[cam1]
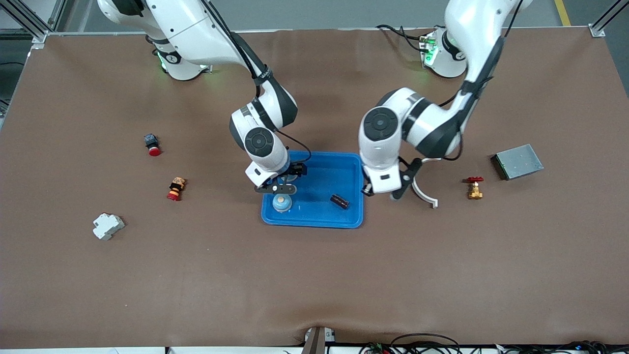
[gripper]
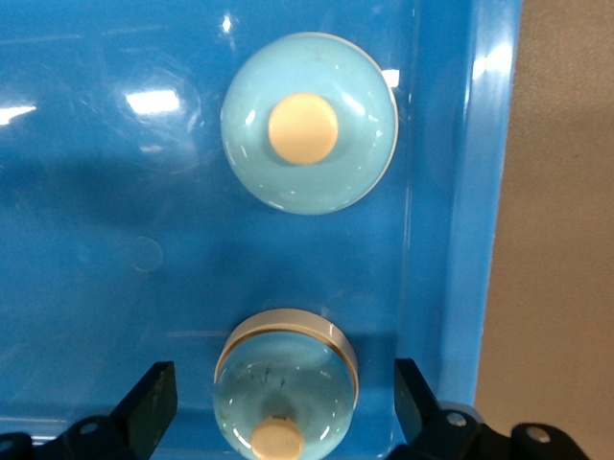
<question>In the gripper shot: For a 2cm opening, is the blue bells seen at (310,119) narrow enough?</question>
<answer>No</answer>
